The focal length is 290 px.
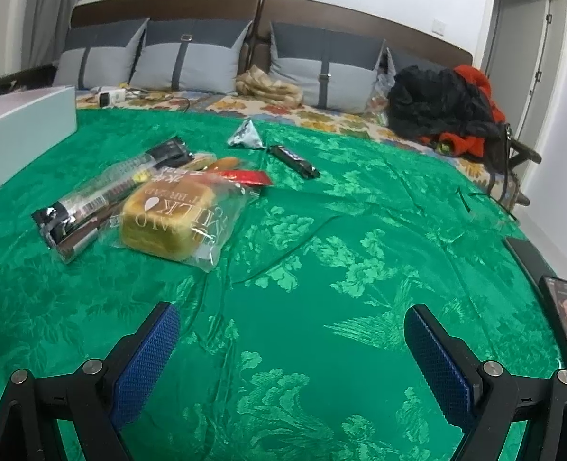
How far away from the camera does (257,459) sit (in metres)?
0.124

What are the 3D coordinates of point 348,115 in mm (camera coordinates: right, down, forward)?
(307, -547, 1292)

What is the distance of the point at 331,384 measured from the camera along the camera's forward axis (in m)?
0.171

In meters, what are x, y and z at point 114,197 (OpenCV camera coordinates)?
(-0.183, -0.035, 0.278)

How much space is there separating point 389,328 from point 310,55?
4.456 feet

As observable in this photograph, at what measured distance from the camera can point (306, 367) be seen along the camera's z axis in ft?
0.591

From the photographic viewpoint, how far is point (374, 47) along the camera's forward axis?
4.017 feet

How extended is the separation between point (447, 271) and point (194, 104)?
1.044 m

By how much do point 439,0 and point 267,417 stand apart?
6.581ft

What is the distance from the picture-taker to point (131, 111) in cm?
61.0

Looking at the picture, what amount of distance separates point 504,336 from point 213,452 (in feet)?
0.888

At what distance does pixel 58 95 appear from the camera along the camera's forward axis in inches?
14.90

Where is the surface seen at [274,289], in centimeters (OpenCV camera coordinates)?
(-0.7, 4.8, 23.5)

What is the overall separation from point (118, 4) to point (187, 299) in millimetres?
1898

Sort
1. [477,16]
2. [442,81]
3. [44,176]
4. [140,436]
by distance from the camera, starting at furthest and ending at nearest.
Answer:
[477,16] > [442,81] > [44,176] > [140,436]

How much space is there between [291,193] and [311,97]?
1078 mm

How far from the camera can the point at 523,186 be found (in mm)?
1778

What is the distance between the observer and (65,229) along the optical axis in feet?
0.760

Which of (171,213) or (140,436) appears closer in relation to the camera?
(140,436)

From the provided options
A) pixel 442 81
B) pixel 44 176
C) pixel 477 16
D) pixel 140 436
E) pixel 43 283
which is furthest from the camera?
pixel 477 16

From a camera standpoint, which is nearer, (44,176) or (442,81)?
(44,176)

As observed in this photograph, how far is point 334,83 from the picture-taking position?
1.250 meters

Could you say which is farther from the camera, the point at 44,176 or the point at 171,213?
the point at 44,176
